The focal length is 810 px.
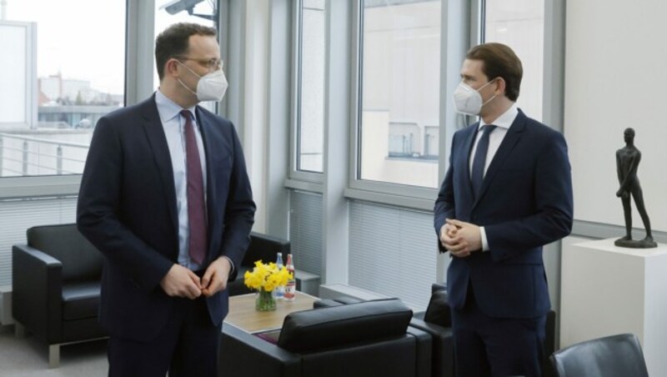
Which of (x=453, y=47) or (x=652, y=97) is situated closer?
(x=652, y=97)

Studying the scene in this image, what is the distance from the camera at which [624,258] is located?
3.59 metres

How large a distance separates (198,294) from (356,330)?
1265mm

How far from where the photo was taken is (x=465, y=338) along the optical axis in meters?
2.61

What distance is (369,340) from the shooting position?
3.49m

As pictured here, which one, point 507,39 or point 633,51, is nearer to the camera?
point 633,51

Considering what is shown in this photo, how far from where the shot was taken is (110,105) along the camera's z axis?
6.55 meters

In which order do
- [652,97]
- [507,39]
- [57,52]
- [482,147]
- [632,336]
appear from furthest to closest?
[57,52]
[507,39]
[652,97]
[482,147]
[632,336]

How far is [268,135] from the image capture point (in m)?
6.83

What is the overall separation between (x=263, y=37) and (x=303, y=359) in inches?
161

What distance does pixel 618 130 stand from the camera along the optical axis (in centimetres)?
407

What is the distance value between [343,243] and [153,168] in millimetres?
4156

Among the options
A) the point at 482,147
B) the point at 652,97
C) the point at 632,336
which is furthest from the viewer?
the point at 652,97

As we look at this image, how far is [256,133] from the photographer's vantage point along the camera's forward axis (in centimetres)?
682

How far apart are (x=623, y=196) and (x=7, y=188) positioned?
4.33 metres

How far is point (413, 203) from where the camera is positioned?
5.55 metres

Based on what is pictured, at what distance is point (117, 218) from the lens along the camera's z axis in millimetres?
2336

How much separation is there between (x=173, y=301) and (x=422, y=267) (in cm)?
351

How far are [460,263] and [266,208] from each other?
4351 millimetres

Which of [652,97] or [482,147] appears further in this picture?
[652,97]

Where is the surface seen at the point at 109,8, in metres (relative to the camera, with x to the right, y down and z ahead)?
(-1.81, -1.45, 6.55)

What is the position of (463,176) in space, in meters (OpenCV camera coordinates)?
(0.43, -0.04, 2.67)

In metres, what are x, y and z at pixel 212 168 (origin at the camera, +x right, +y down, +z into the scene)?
(-0.36, -0.06, 2.41)
